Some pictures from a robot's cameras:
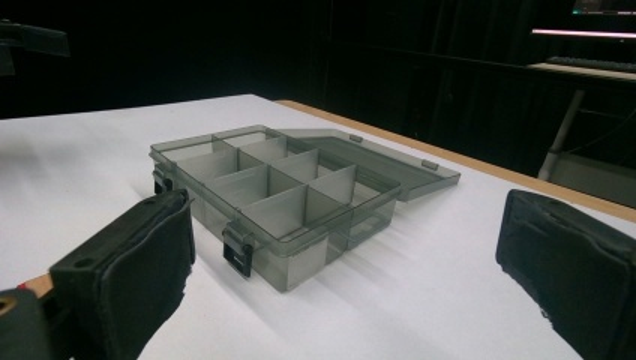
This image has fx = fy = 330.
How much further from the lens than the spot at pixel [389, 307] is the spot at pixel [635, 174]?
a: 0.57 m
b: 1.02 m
b
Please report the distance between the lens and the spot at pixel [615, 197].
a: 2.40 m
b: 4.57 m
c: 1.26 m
c
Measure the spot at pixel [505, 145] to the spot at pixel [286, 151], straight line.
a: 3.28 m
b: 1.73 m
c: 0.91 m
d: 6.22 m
b
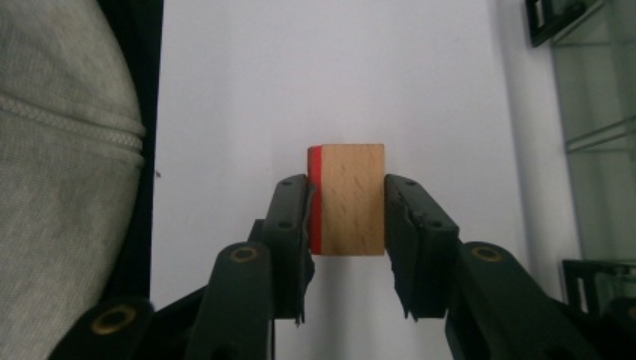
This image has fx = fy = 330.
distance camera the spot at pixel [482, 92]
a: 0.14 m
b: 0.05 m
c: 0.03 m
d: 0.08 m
a
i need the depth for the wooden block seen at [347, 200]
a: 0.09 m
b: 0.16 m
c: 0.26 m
a
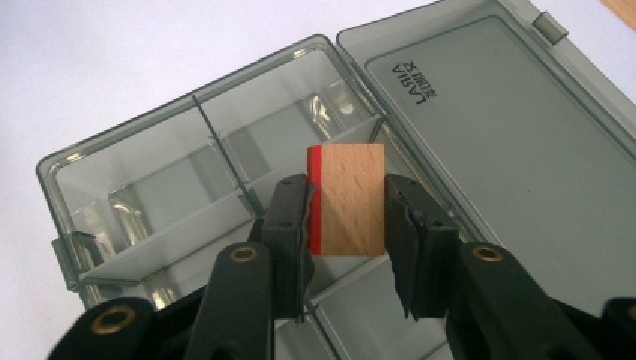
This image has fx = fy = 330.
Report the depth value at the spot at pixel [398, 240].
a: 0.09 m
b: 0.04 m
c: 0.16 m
a
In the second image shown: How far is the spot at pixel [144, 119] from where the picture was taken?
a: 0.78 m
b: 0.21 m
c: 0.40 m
b
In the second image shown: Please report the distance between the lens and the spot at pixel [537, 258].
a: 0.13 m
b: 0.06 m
a
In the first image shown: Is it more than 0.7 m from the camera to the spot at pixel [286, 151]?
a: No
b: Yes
a
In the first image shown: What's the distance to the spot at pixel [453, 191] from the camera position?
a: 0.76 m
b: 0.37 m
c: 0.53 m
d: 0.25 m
b
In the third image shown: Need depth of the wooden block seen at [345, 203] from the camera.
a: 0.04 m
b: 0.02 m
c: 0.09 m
c
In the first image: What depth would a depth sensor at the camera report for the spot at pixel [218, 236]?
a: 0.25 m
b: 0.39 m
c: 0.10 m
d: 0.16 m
a
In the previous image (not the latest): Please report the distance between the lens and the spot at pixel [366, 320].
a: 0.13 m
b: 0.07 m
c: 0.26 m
a
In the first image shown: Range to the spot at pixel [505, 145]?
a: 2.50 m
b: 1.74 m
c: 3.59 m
b
